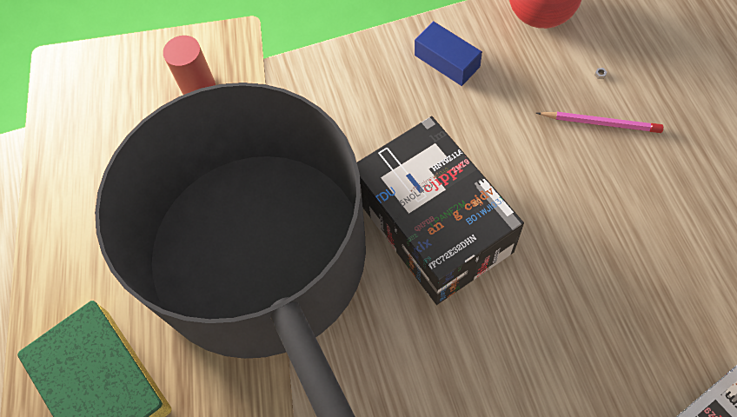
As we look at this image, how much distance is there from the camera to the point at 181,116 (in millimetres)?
596

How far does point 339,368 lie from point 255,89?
23.8 centimetres

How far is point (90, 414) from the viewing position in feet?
1.836

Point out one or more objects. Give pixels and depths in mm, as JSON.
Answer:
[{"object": "cylinder", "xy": [188, 63], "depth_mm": 665}, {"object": "pencil", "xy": [604, 122], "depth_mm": 673}]

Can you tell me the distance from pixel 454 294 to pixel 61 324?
1.073ft

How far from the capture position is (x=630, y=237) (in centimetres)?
63.1

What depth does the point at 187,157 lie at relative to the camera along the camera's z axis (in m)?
0.641

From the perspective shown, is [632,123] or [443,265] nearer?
[443,265]

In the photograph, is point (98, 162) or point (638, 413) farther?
point (98, 162)

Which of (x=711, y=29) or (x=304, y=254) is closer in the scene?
(x=304, y=254)

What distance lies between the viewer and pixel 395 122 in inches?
27.35

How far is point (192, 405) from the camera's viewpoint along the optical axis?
0.589 meters

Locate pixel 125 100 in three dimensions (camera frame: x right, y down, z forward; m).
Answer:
(-0.243, -0.108, 0.722)

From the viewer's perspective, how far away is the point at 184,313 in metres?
0.619

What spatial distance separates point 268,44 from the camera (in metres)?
1.838

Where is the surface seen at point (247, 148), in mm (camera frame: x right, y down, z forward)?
(-112, -56, 666)

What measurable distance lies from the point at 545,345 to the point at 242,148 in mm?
319

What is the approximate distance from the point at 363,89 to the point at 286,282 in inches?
8.35
